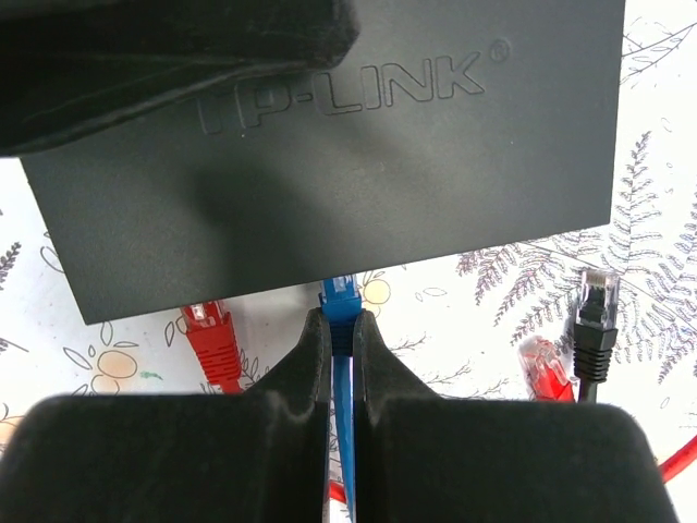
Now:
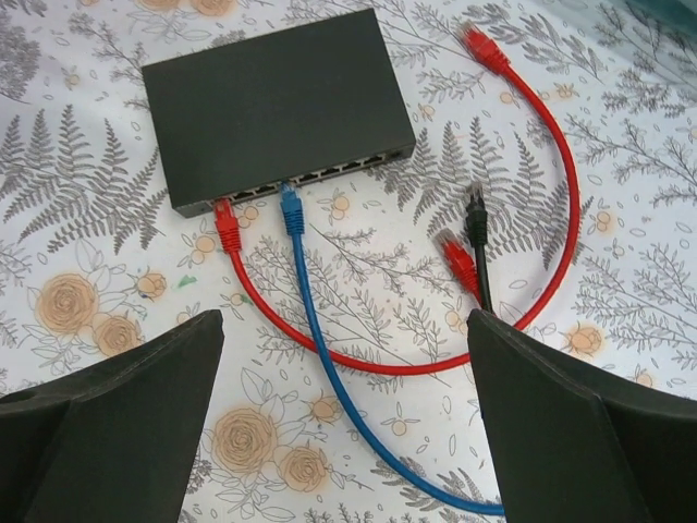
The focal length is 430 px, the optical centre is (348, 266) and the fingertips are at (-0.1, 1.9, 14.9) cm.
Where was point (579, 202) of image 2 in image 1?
out of view
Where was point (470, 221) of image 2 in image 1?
[583, 336]
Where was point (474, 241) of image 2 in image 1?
[584, 371]
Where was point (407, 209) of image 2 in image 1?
[489, 302]
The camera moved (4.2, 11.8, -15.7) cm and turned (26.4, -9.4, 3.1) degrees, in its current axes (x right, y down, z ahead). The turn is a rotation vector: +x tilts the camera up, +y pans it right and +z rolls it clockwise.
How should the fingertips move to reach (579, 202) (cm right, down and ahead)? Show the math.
Same point in image 1: out of view, so can't triangulate
Depth ≈ 27.1 cm
Right of the camera ≈ 14.7 cm
Down from the camera ≈ -4.1 cm
Offset = (right, down, depth) − fingertips = (14.7, -4.1, 27.1) − (-0.1, 1.9, 14.9) = (14.8, -6.0, 12.2) cm
Is that point where the fingertips would close? no
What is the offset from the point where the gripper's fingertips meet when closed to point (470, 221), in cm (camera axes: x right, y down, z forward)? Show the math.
Same point in image 1: (583, 336)
Lens distortion: small
With the camera's turn undone = (583, 336) rotated by (-26.4, 9.4, -3.1) degrees = (766, 581)
Shift in y = 581 − 221 = 360 px
Pixels from centre = 581 − 266 = 315 px
Depth = (focal length × move down − pixels from centre × move ahead) ÷ shift = (430 × 11.8 − 315 × (-15.7)) ÷ 360 = (5074 − (-4945.5)) ÷ 360 = 10019.5 ÷ 360 = 27.8 cm
Right of the camera = (x − centre x) × depth ÷ focal length = (470 − 348) × 27.8 ÷ 430 = 7.9 cm
Down from the camera = (y − centre y) × depth ÷ focal length = (221 − 266) × 27.8 ÷ 430 = -2.9 cm
Offset = (right, down, depth) − fingertips = (7.9, -2.9, 27.8) − (-0.1, 1.9, 14.9) = (8.0, -4.8, 12.9) cm
Is that point where the fingertips would close? no
